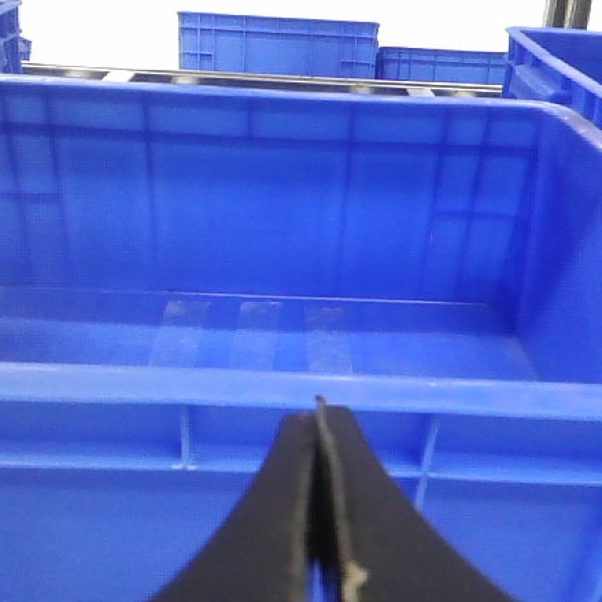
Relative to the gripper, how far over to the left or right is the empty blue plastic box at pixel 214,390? 2.5 centimeters to the left
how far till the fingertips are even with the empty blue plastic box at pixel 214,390 approx. 4.8 centimeters
